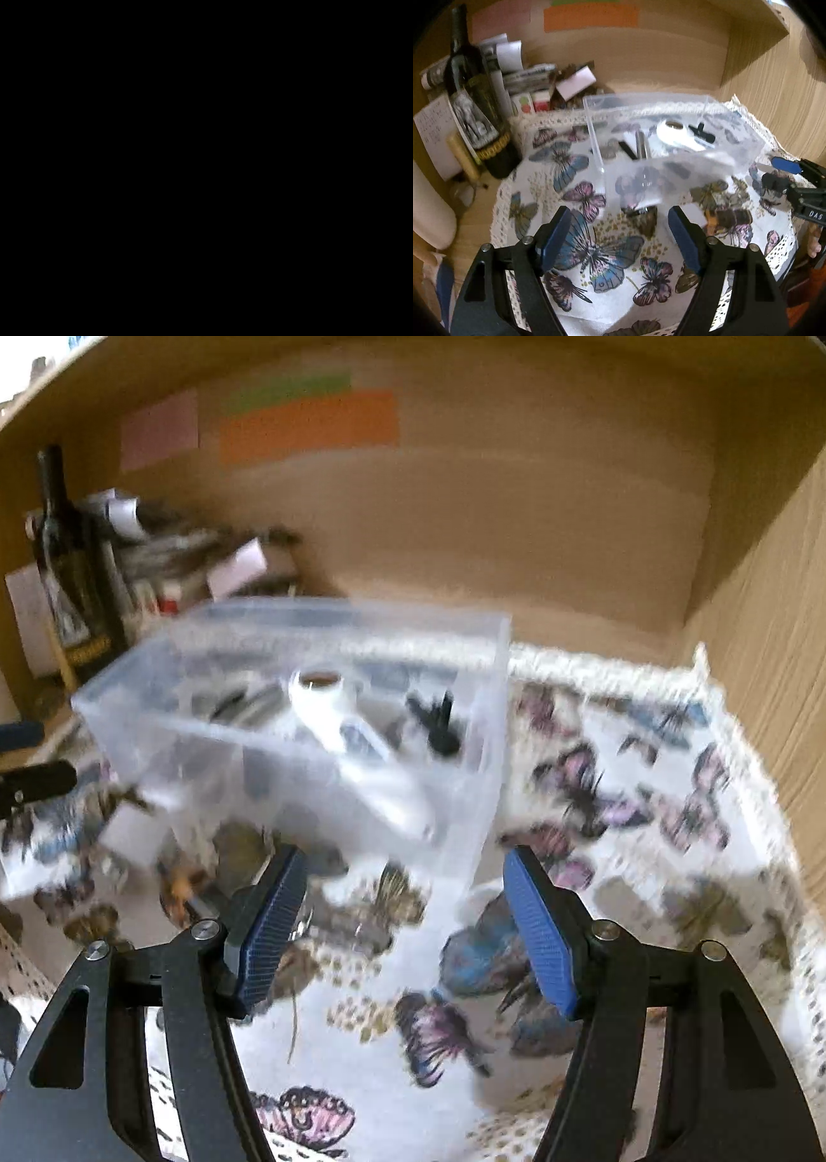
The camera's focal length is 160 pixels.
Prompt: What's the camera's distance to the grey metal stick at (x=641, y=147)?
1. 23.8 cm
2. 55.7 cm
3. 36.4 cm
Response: 1. 23.8 cm

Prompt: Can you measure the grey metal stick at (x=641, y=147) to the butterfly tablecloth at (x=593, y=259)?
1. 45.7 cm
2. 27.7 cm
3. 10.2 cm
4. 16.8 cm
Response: 4. 16.8 cm

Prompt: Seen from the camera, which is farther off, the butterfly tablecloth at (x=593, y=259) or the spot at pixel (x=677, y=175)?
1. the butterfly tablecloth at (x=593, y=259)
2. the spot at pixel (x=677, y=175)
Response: 2. the spot at pixel (x=677, y=175)

